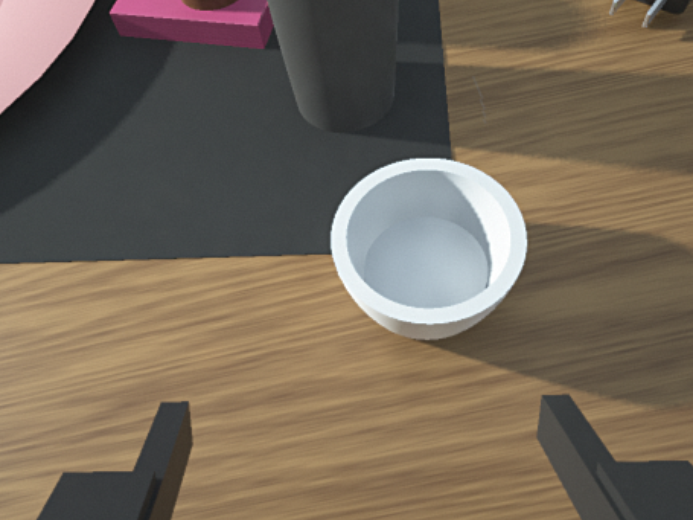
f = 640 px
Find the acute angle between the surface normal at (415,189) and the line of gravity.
79 degrees
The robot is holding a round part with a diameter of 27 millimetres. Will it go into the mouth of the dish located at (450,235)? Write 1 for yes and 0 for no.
1
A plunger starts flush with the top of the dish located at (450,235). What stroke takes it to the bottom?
20 millimetres
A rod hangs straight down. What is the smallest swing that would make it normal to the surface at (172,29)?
90 degrees
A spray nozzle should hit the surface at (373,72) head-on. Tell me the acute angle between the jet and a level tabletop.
3 degrees
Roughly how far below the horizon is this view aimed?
60 degrees
